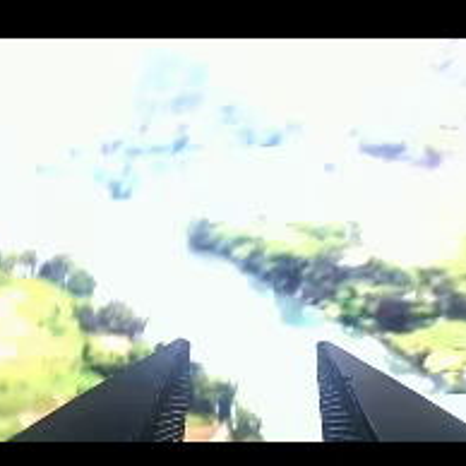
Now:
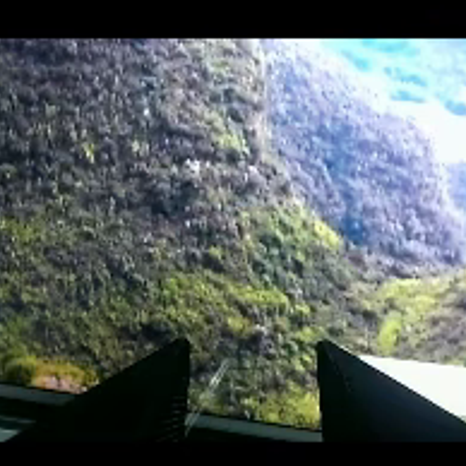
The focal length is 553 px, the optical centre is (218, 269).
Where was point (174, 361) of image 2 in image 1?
on the gripper
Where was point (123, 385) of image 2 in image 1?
on the gripper
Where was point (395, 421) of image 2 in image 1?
on the gripper
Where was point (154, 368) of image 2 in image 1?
on the gripper
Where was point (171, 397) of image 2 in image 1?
on the gripper
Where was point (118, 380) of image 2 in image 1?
on the gripper
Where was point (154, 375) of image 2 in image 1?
on the gripper
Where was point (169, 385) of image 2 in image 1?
on the gripper
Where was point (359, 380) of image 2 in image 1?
on the gripper
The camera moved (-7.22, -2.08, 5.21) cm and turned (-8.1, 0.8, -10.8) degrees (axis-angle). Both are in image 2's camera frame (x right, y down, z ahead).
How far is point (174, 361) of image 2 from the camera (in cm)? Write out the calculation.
In image 1: it moves with the camera, so can't triangulate
Depth ≈ 14.7 cm
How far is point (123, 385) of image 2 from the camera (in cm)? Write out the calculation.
In image 1: it moves with the camera, so can't triangulate
Depth ≈ 12.8 cm
